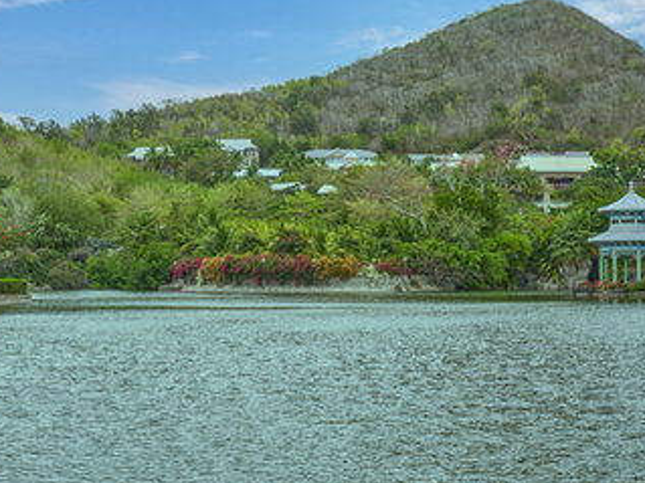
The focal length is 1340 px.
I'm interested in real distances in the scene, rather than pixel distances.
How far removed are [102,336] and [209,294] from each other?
4870 cm

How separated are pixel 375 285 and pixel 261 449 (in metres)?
68.1

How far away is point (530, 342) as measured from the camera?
2840 centimetres

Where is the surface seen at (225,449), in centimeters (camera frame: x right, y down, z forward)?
(-89, 189, 1225)

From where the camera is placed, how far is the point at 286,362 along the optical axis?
22580mm

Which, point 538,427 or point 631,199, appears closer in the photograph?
point 538,427

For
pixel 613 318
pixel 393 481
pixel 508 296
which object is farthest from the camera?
pixel 508 296

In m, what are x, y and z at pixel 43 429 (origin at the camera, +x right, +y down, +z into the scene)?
(-2.83, 1.90, 13.49)

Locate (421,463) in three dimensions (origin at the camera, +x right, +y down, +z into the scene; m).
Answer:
(0.83, 1.89, 11.59)

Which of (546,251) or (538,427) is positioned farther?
(546,251)

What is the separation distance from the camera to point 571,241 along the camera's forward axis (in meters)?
77.0

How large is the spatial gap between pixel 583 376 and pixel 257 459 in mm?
9336

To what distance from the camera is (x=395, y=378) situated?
19.6 m

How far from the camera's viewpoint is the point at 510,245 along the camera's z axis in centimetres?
7998

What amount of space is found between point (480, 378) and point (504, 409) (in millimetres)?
3891

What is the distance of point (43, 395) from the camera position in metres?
16.8

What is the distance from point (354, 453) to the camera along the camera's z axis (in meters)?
12.1

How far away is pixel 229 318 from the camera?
4125 centimetres

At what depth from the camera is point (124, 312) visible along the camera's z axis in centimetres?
4646

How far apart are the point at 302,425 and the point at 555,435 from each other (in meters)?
2.57

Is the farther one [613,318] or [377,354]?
[613,318]

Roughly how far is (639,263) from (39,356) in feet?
179

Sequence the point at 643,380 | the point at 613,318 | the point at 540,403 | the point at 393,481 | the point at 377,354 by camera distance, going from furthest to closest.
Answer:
the point at 613,318
the point at 377,354
the point at 643,380
the point at 540,403
the point at 393,481
